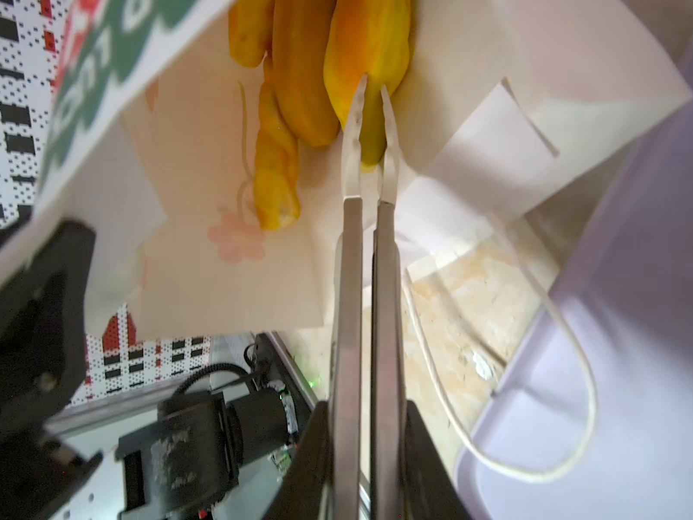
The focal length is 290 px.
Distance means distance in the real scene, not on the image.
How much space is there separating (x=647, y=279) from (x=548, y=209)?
0.044m

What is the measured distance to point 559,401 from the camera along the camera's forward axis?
0.132 meters

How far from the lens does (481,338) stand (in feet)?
0.536

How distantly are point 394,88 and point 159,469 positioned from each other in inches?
12.47

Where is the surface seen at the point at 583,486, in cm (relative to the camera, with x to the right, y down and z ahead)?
(10.6, 9.4, 12.7)

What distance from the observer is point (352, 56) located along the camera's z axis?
14.2 centimetres

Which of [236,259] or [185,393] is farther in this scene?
[185,393]

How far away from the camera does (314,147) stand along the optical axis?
227mm

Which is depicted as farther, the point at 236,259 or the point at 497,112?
the point at 236,259

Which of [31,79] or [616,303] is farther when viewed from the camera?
[31,79]

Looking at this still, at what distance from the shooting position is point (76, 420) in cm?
52.8

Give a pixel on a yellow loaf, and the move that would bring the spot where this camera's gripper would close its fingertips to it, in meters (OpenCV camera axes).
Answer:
[368,40], offset (0.008, -0.147, 0.042)

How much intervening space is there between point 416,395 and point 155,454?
22.3 centimetres

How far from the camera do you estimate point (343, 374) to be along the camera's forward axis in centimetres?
7.8

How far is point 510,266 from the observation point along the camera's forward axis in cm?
14.8

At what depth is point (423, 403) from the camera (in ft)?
0.652

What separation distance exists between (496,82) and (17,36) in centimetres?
49.2

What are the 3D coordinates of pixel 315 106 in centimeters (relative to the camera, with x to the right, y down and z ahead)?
(-1.9, -9.3, 18.8)
